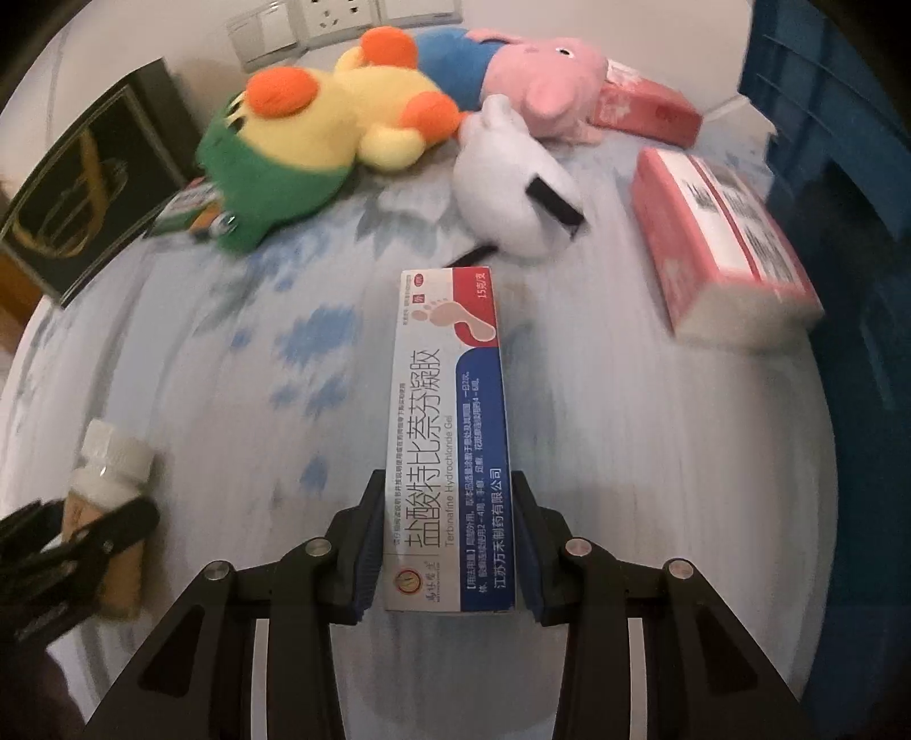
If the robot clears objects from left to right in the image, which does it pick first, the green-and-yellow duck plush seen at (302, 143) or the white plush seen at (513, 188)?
the green-and-yellow duck plush
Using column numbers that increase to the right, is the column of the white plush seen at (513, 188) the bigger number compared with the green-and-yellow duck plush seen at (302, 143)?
yes
